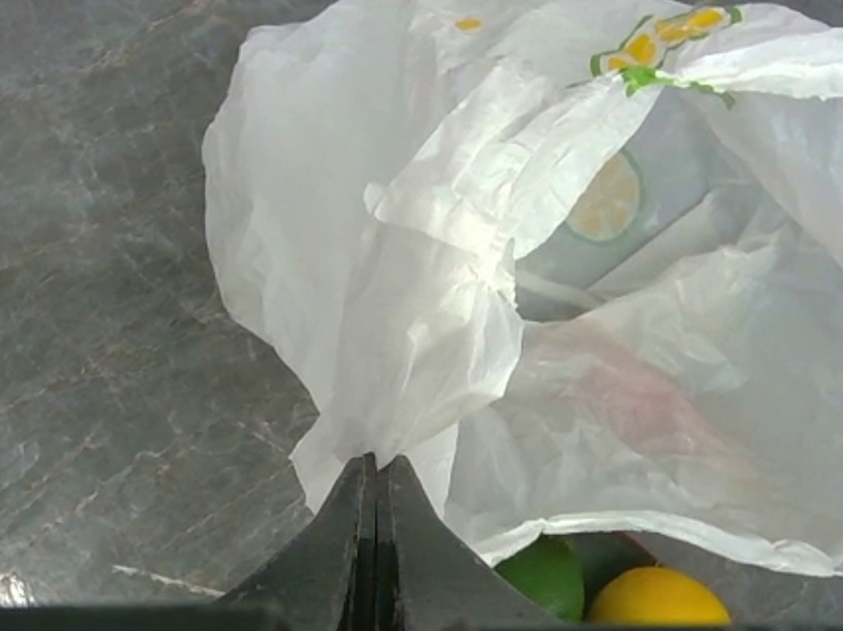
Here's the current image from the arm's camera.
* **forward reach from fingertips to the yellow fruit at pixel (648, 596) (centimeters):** 8.5
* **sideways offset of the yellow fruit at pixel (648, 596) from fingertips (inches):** 5.4 right
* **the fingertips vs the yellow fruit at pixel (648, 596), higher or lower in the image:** higher
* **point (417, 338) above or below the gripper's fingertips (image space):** above
